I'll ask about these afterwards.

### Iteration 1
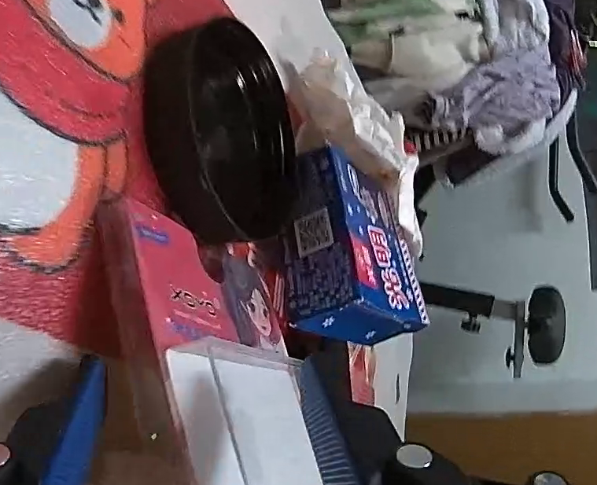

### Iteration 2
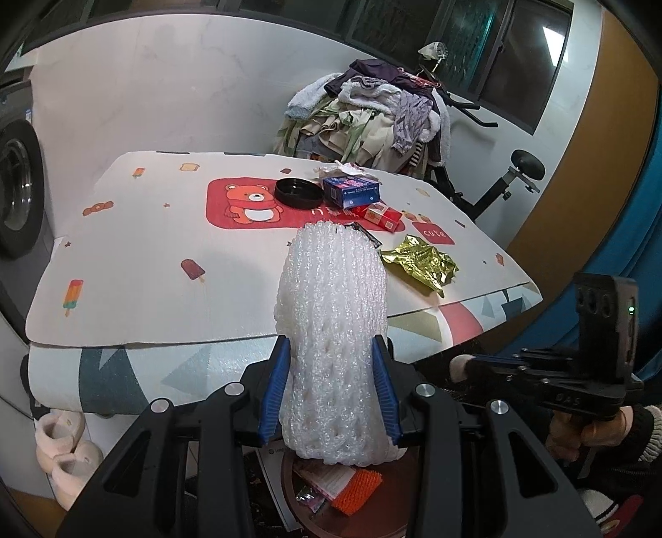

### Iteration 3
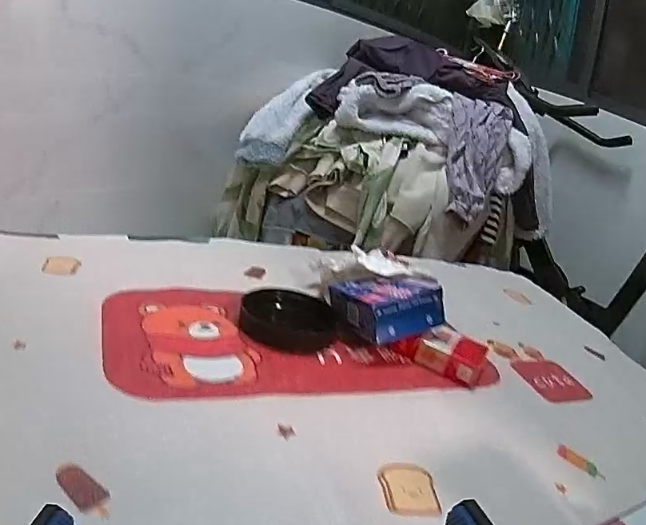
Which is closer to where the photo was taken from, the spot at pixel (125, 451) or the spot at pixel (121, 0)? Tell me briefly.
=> The spot at pixel (125, 451), I think.
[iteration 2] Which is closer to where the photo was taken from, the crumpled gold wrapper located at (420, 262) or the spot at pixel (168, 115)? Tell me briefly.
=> the crumpled gold wrapper located at (420, 262)
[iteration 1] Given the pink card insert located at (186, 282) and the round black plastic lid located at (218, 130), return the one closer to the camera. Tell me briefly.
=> The pink card insert, I think.
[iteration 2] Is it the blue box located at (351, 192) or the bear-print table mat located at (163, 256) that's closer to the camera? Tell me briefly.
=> The bear-print table mat is closest.
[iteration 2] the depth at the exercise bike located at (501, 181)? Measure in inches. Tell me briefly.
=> 41.3 inches.
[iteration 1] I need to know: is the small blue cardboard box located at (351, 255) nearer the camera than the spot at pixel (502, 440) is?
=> Yes
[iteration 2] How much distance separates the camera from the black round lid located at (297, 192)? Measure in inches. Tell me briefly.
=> Maybe 18.5 inches.
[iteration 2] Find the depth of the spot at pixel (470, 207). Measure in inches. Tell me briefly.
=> Around 48.2 inches.
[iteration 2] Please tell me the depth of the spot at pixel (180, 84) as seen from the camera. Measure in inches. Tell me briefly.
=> About 28.9 inches.
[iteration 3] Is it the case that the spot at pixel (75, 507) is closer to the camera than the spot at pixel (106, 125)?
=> Yes
